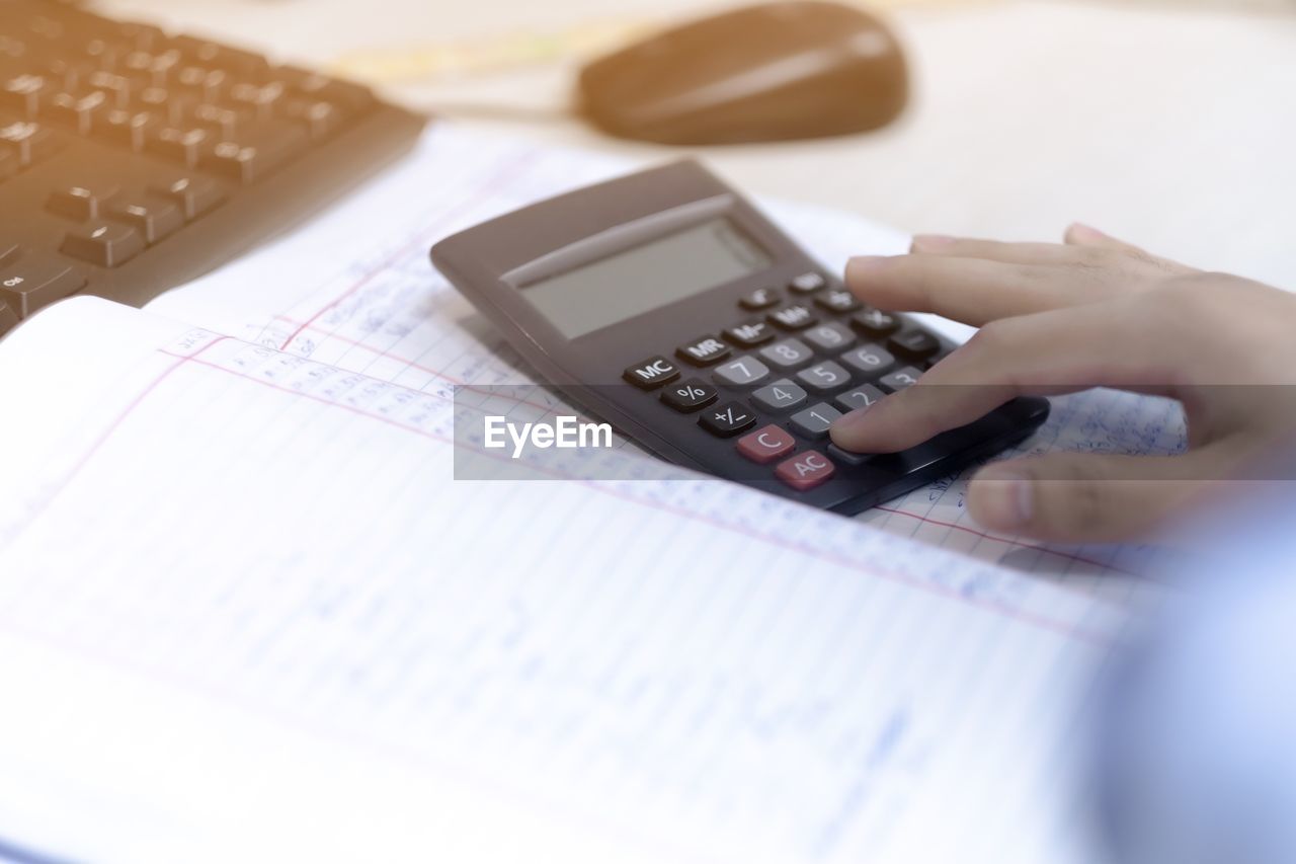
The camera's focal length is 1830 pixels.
Okay, the surface at (1235, 136) versus the calculator: which one's closer to the camera? Answer in a sentence.
Between the surface at (1235, 136) and the calculator, the one more in the foreground is the calculator.
the depth at the surface at (700, 340)? Answer in a sentence.
The estimated depth of the surface at (700, 340) from the camera is 33.7 cm.
What's the camera's distance to the surface at (389, 709)? Answer in a sentence.
From the lens, the surface at (389, 709) is about 26.4 cm away.
From where this photo was taken, how far away is the surface at (53, 152)? Answer in a sentence.
The estimated depth of the surface at (53, 152) from the camera is 36.8 cm.
